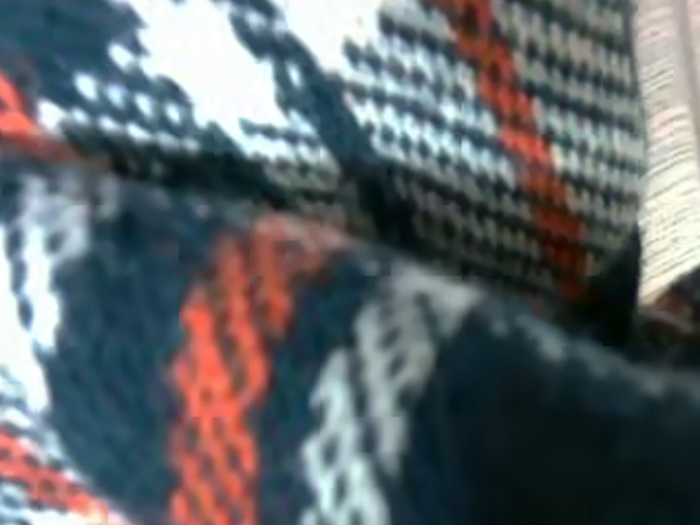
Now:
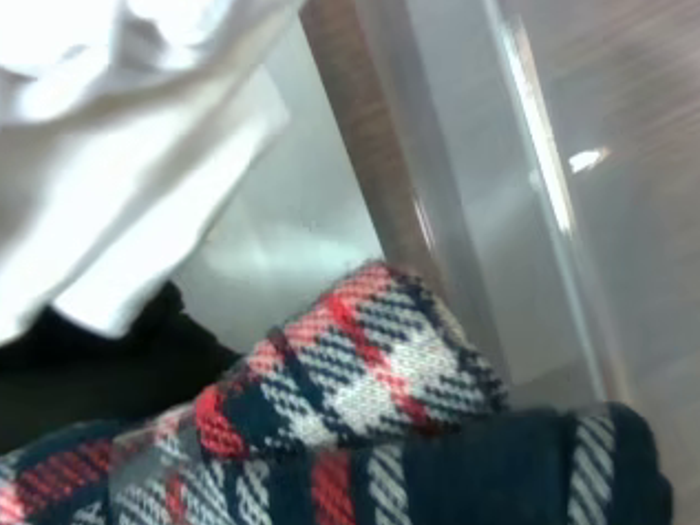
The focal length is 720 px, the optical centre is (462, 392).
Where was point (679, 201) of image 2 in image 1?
out of view
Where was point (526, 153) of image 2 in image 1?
out of view
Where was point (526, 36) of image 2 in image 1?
out of view
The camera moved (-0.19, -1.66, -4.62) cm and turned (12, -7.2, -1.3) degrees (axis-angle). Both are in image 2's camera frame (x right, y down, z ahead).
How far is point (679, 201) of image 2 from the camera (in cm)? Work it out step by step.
Same point in image 1: out of view, so can't triangulate
Estimated depth ~ 19.1 cm
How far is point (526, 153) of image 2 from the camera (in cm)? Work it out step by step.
Same point in image 1: out of view, so can't triangulate
Estimated depth ~ 18.2 cm
